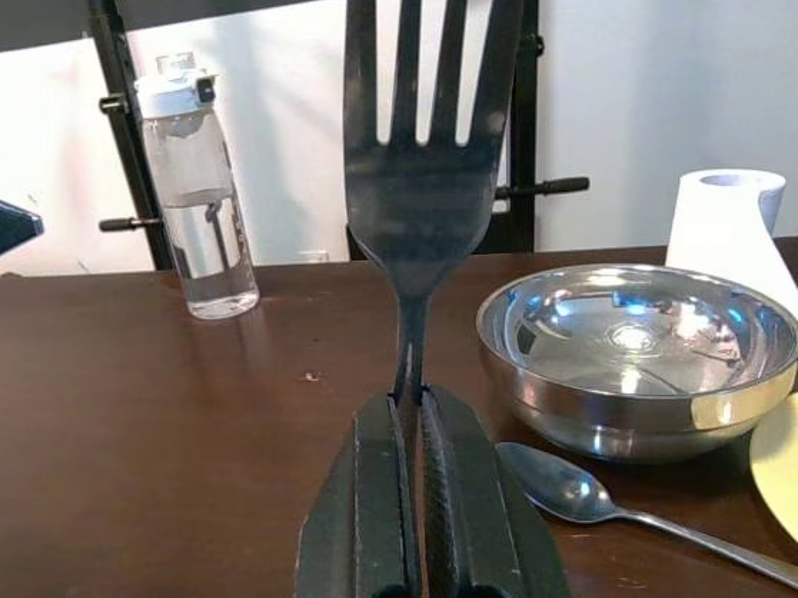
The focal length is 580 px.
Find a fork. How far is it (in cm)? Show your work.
Location: (418, 198)
Endpoints: (346, 202), (491, 209)
Size in pixels = √((491 − 346)² + (209 − 202)²) = 145 px
Physical size ≈ 2.9 cm
Depth = focal length × physical size ÷ size in pixels = 580 × 2.9 ÷ 145 = 11.6 cm
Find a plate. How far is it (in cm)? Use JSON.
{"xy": [774, 444], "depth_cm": 27.9}
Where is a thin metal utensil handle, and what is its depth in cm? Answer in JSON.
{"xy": [771, 567], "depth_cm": 23.5}
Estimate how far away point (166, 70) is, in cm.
48.3
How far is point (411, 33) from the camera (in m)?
0.110
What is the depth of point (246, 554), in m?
0.285
